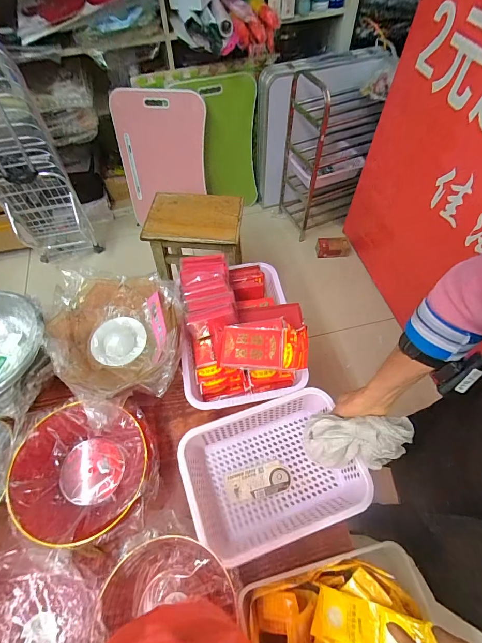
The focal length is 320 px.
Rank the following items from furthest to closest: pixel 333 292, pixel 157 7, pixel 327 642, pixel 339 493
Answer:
pixel 333 292 → pixel 157 7 → pixel 339 493 → pixel 327 642

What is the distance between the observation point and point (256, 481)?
2.038 feet

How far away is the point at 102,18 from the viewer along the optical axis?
1.12 m

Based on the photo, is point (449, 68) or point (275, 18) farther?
point (275, 18)

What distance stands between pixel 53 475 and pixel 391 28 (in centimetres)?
200.8

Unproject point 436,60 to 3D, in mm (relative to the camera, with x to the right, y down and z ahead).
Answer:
(528, -705, 897)

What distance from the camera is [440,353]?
41.0 centimetres

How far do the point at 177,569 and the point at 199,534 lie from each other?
0.09m

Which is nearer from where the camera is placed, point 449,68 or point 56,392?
point 56,392

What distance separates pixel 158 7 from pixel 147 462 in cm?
150.0

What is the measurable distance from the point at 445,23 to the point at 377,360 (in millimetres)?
1069

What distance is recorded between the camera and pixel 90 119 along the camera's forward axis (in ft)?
4.36

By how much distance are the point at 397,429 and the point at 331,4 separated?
1.55 meters

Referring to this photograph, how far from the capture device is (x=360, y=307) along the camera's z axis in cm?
160.0

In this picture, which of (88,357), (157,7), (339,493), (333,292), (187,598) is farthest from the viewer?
(333,292)

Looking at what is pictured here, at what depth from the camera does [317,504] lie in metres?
0.58

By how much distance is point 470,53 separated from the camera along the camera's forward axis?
811 millimetres

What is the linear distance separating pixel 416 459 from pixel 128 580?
582mm

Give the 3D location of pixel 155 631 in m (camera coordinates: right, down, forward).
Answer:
(-0.107, 0.387, 0.390)

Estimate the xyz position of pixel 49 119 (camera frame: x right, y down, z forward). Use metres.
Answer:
(-0.757, -0.793, 1.287)

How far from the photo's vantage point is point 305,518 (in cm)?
56.0

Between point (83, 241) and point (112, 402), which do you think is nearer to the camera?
point (112, 402)

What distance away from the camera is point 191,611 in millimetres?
428
